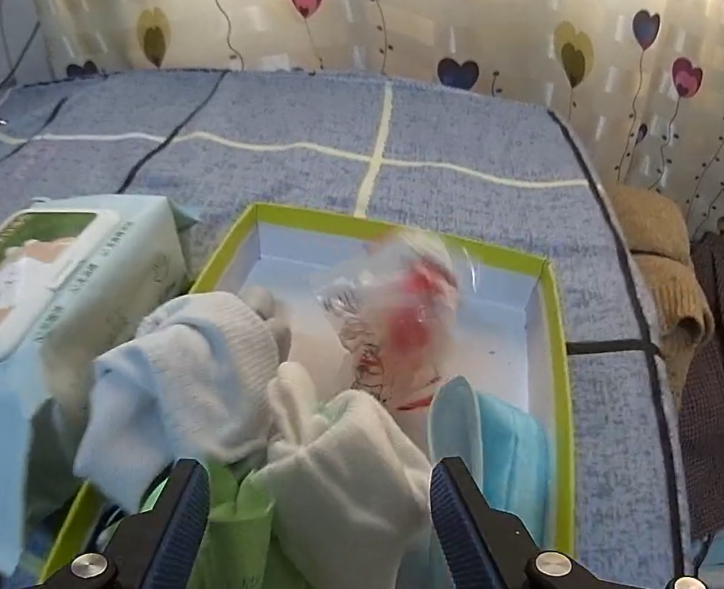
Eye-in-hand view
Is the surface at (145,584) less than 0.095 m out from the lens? yes
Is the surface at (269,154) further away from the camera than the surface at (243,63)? no
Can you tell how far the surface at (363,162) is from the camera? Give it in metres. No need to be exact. 0.34 m
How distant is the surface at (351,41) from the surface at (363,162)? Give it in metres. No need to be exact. 0.28 m
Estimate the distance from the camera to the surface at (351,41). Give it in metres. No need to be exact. 0.53 m
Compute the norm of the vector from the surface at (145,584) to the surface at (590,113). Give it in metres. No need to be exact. 0.59 m
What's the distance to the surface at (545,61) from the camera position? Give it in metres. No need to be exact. 0.50 m
